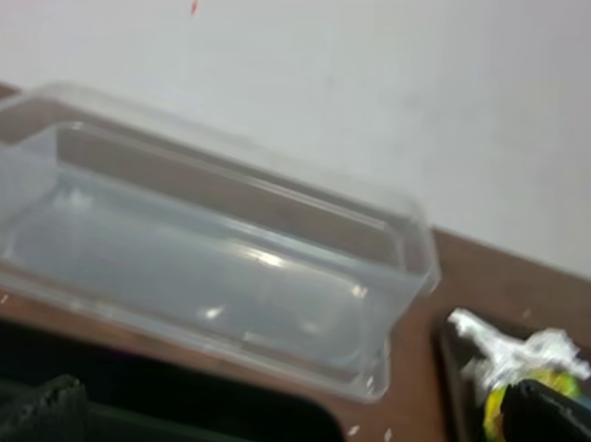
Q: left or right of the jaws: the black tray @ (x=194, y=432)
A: I'm going with left.
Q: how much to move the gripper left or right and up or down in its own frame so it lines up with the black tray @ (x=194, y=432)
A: Shift 5.8 cm left and 14.2 cm down.
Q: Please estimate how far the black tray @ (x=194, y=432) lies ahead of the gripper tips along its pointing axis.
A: 11.8 cm along the approach axis.
